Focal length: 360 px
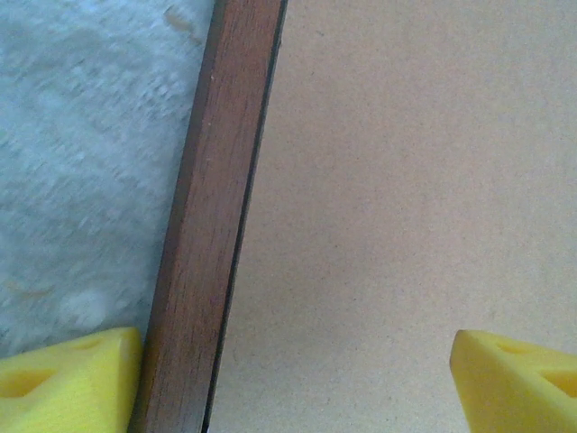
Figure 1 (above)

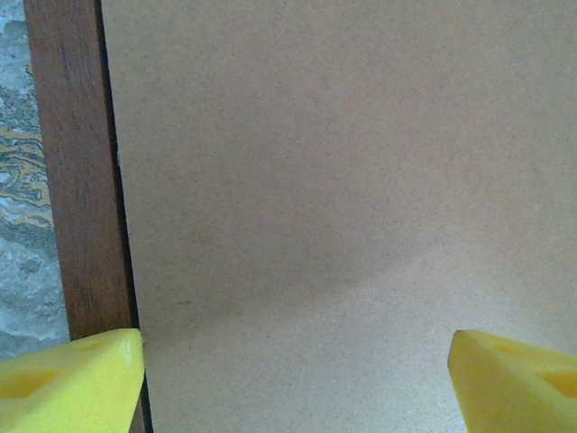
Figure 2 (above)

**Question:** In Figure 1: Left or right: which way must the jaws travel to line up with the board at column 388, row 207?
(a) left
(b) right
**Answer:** b

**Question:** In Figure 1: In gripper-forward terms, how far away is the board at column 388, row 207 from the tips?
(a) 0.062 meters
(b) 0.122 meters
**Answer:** a

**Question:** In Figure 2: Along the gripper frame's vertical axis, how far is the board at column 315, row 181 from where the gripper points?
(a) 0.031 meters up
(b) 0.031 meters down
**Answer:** a

